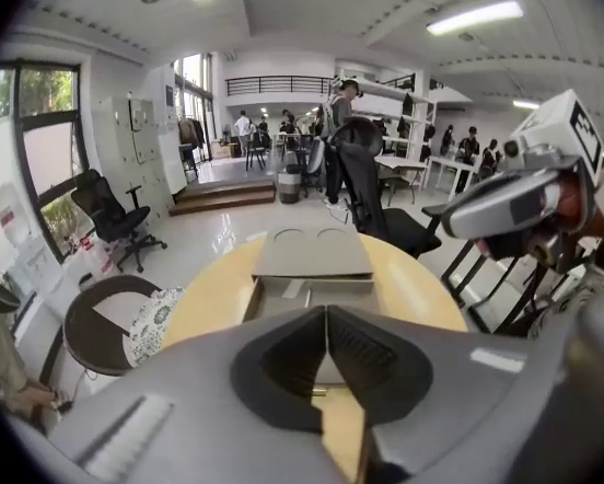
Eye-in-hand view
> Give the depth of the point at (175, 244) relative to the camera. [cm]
175.5 centimeters
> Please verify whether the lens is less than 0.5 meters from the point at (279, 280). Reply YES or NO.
YES
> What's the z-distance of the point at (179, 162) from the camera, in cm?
253.9 centimeters
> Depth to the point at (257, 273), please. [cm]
32.0 centimeters
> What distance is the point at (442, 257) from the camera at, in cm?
138.2 centimeters
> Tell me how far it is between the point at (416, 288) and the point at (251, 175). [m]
3.421 meters
